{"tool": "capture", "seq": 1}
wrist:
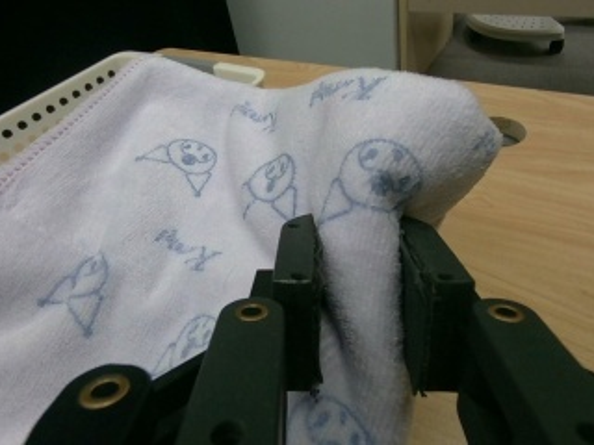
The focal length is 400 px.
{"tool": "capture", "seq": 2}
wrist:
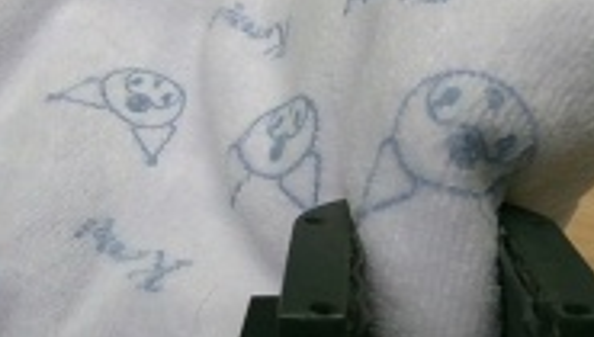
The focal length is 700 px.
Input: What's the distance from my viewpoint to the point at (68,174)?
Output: 134 millimeters
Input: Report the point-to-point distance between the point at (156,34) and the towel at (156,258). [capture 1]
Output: 1369 millimeters
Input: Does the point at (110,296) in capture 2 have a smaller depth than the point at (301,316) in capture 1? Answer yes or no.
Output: no
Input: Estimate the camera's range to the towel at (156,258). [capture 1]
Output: 113 millimeters
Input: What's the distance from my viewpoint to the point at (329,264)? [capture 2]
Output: 85 millimeters
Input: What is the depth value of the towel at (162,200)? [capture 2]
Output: 129 millimeters
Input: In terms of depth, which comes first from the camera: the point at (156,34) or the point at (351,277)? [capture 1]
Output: the point at (351,277)
